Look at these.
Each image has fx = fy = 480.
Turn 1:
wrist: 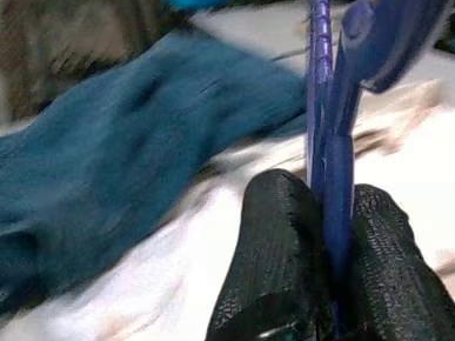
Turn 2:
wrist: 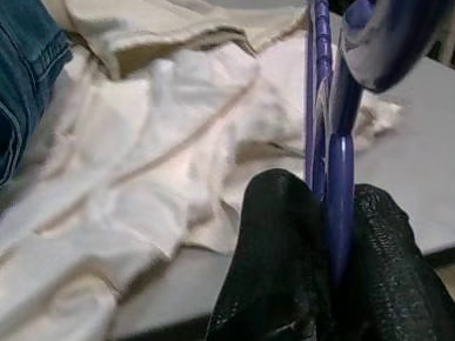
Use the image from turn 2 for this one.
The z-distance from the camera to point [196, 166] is 26.4 cm.
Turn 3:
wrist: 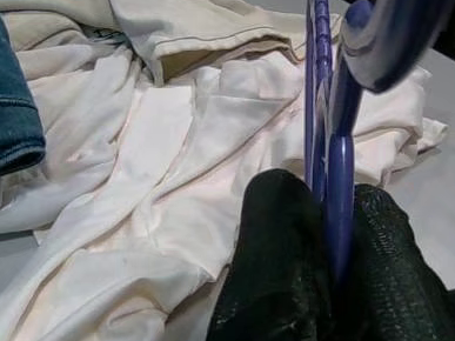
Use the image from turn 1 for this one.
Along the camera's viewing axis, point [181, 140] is 35.3 cm out.
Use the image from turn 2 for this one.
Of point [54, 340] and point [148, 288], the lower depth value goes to point [54, 340].
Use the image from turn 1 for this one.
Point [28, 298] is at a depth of 29.9 cm.
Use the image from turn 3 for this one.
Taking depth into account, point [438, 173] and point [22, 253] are 25.9 cm apart.
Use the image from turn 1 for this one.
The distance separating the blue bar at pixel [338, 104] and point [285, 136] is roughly 30.8 cm.
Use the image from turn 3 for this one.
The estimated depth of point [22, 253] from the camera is 23.3 cm.
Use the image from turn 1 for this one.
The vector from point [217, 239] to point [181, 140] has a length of 8.3 cm.
